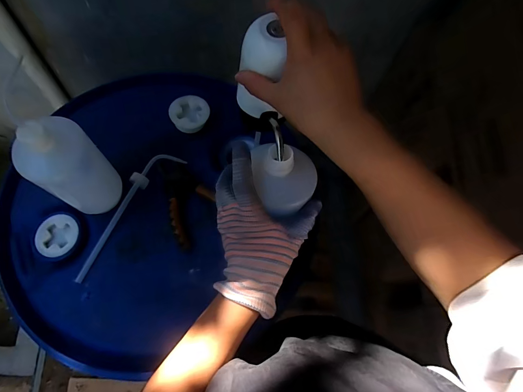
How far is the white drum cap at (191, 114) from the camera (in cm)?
56.0
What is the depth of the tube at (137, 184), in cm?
50.3
